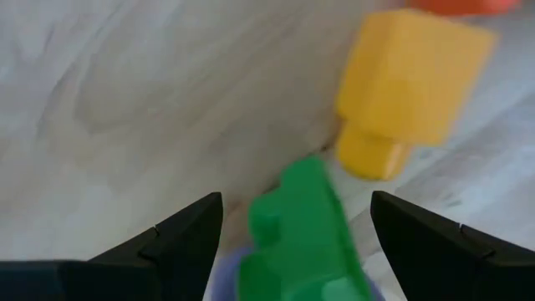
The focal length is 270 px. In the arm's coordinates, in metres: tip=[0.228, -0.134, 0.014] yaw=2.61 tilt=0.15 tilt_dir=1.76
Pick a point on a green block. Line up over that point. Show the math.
Green block: at (302, 230)
Spot straight below the gripper: (290, 186)
Offset right in the image ≈ 0.002 m
Offset up in the image ≈ -0.007 m
Image right, in the arm's axes = (cos(yaw), sin(yaw)) = (cos(2.61), sin(2.61)) = (-0.862, 0.507)
Image up, in the arm's axes = (-sin(yaw), cos(yaw)) = (-0.507, -0.862)
Move = offset right * image right + offset up * image up = 0.002 * (-0.862, 0.507) + (-0.007) * (-0.507, -0.862) = (0.002, 0.007) m
New position = tip + move = (0.228, -0.134) + (0.002, 0.007) = (0.230, -0.127) m
Length of the move = sqrt(0.002^2 + 0.007^2) = 0.007 m
Lined up before moving (within 0.02 m)? 0.007 < 0.02, so yes
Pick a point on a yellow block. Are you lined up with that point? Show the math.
Yellow block: at (410, 75)
Spot straight below the gripper: (290, 186)
Offset right in the image ≈ 0.043 m
Offset up in the image ≈ 0.047 m
Image right, in the arm's axes = (cos(yaw), sin(yaw)) = (cos(2.61), sin(2.61)) = (-0.862, 0.507)
Image up, in the arm's axes = (-sin(yaw), cos(yaw)) = (-0.507, -0.862)
Move = offset right * image right + offset up * image up = 0.043 * (-0.862, 0.507) + 0.047 * (-0.507, -0.862) = (-0.061, -0.019) m
New position = tip + move = (0.228, -0.134) + (-0.061, -0.019) = (0.167, -0.153) m
Length of the move = sqrt((-0.061)^2 + (-0.019)^2) = 0.064 m
Lined up (within 0.02 m)? 0.064 >= 0.02, so no
